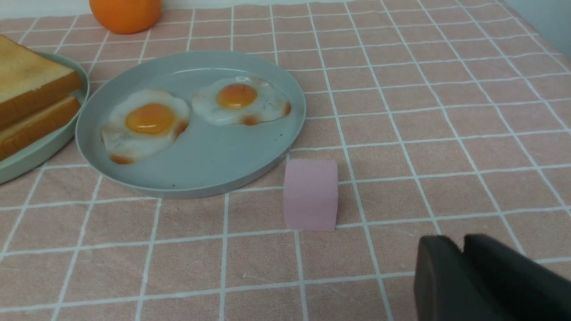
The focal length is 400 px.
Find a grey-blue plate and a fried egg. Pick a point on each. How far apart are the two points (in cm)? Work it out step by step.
Grey-blue plate: pixel (219, 157), depth ~ 31.8 cm
Fried egg: pixel (149, 118), depth ~ 34.3 cm
Offset across the image ~ 7.1 cm
Depth offset = 34.3 - 31.8 = 2.5 cm
Total distance = sqrt(offset across the image**2 + depth offset**2) = sqrt(7.1**2 + 2.5**2) = 7.5 cm
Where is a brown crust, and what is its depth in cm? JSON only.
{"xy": [18, 107], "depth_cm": 31.7}
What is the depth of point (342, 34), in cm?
46.3
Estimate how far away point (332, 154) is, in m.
0.32
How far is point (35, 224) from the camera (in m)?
0.28
